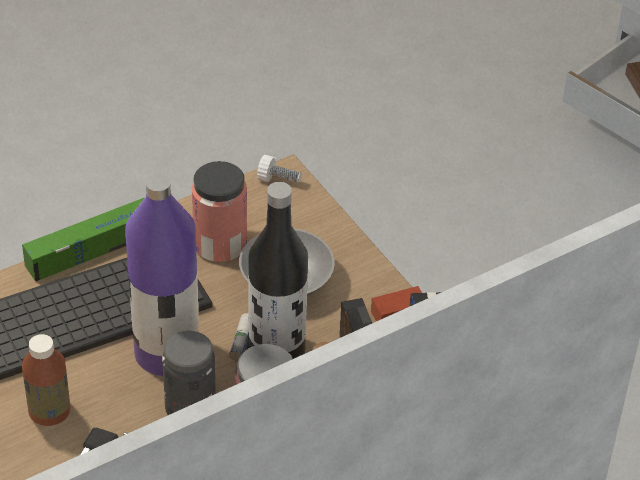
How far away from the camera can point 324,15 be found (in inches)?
160.19

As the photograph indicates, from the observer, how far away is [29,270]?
7.948 feet

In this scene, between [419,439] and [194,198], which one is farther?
[194,198]

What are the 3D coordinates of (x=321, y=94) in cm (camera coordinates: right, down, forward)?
(0.3, -32.5, 386.7)

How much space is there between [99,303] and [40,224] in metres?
1.217

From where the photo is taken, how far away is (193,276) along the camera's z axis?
7.238 feet

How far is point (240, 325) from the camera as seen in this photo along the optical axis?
2.344 meters

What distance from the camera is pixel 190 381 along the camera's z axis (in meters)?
2.175

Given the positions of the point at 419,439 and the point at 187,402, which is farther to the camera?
the point at 187,402

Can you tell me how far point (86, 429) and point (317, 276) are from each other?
403mm

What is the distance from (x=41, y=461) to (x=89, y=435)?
2.69 inches

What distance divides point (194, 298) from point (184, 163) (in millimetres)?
1484

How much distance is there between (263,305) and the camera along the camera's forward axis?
222.3 cm

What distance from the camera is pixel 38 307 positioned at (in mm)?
2360

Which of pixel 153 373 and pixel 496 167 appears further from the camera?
pixel 496 167

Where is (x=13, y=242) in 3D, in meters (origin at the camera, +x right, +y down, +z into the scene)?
(-0.622, 0.005, 3.514)

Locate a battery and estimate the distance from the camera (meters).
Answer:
[240,338], 2.325 meters

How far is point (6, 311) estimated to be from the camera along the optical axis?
2.353m
